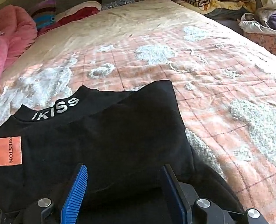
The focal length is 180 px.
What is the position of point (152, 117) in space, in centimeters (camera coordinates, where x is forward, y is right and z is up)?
(21.4, 1.7, -0.7)

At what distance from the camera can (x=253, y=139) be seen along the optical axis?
7.02 inches

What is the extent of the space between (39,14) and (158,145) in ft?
6.08

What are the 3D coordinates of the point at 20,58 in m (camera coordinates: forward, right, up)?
(0.852, -0.677, 0.328)

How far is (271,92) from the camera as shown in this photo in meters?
0.23

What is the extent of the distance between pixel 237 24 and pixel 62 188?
1.62m

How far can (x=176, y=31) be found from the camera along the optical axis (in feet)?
1.80

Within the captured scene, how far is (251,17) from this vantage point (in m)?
1.07

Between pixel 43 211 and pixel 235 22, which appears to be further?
pixel 235 22

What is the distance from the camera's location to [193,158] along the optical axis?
160mm

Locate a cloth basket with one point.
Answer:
(273, 33)

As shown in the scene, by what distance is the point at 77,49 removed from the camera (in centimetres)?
60.9

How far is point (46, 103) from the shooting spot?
1.112 ft

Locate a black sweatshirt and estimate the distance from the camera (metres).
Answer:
[111, 131], 0.224 metres

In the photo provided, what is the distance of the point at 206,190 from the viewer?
0.14 meters

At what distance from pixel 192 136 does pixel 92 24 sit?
1079 millimetres

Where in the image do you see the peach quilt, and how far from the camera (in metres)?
(241, 85), 0.264 metres

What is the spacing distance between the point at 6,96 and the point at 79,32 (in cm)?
59.8

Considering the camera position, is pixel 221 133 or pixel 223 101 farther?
pixel 223 101

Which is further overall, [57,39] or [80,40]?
[57,39]
